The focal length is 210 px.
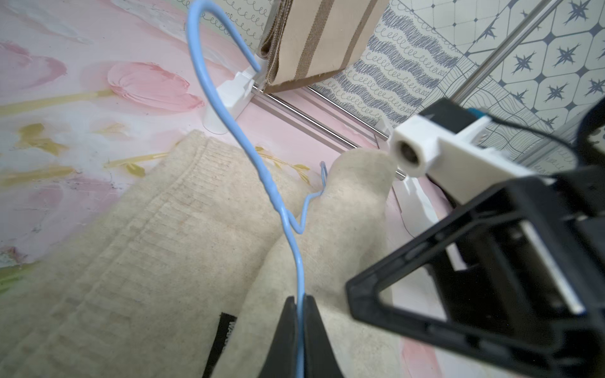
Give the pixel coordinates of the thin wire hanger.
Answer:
[262,169]

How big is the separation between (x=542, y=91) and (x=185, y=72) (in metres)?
0.868

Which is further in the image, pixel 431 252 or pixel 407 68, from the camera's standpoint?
pixel 407 68

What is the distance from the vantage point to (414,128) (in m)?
0.153

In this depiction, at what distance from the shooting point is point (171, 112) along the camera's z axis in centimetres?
27.4

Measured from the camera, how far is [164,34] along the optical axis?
39.5 cm

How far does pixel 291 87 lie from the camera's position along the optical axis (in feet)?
1.154

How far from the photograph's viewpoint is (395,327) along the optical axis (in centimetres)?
8.7

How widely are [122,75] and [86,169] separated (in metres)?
0.161

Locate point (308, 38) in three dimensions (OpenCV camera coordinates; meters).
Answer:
(0.009, -0.205, 0.306)

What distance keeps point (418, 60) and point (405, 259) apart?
0.626 m

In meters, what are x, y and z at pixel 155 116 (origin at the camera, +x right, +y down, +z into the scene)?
(-0.181, -0.084, 0.257)

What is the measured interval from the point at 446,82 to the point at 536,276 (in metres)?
0.660

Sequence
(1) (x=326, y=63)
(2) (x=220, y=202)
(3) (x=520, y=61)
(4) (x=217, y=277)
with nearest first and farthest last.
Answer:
1. (4) (x=217, y=277)
2. (2) (x=220, y=202)
3. (1) (x=326, y=63)
4. (3) (x=520, y=61)

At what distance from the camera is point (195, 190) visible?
0.659 feet

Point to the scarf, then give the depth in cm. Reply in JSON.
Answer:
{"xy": [146, 262], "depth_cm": 14.8}

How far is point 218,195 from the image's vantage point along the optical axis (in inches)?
8.19

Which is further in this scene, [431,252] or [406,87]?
[406,87]

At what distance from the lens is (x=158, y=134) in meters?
0.242
